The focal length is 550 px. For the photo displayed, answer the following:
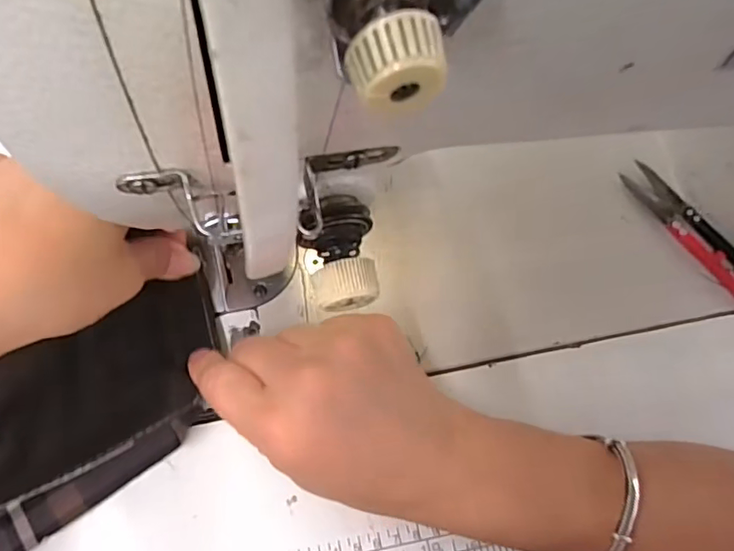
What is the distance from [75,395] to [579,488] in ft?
0.78

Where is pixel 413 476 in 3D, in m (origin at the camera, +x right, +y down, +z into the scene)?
(0.019, 0.084, 0.221)

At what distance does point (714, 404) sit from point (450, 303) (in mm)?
157

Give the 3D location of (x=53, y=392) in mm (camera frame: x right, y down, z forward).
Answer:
(-158, 59, 255)

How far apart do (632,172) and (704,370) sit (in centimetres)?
12.0

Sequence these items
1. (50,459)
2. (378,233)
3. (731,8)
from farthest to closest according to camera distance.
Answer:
(378,233) > (50,459) > (731,8)

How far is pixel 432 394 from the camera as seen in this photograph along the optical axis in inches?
9.78

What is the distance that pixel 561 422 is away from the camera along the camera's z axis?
0.30 meters

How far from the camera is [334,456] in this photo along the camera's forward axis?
20.7 centimetres

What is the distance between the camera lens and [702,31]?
13.9 cm

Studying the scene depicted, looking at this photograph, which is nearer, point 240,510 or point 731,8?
point 731,8

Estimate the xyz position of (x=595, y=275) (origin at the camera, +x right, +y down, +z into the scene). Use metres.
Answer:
(0.128, 0.002, 0.329)

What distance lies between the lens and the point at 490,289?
1.035 ft

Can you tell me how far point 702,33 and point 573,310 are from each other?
0.657ft

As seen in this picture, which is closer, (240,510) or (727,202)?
(240,510)

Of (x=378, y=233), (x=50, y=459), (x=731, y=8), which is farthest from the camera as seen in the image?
(x=378, y=233)

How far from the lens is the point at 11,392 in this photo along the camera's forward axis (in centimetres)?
24.6

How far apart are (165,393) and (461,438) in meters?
0.14

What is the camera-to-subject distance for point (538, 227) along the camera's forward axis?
328 millimetres

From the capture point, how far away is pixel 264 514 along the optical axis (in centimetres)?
25.7

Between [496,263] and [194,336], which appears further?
[496,263]

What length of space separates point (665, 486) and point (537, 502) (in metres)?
0.05

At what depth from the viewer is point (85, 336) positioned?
0.882 feet
